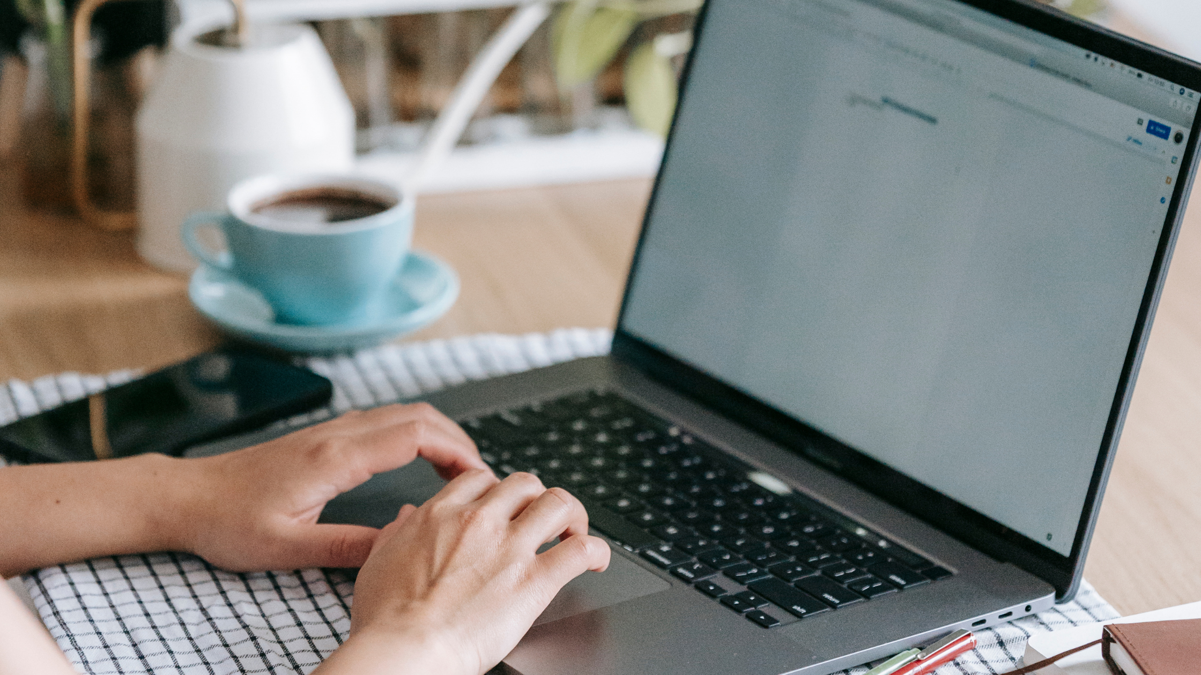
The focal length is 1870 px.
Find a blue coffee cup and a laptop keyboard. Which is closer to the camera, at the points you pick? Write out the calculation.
Blue coffee cup: pixel (310, 249), depth ~ 100.7 cm
Laptop keyboard: pixel (697, 510), depth ~ 84.9 cm
Comparison: 84.9 < 100.7
Answer: laptop keyboard
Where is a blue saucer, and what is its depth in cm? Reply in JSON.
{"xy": [259, 323], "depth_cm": 103.1}
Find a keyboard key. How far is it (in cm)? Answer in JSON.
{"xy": [788, 597], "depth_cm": 78.7}
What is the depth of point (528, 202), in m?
1.268
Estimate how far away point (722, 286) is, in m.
0.942
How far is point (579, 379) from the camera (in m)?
0.967
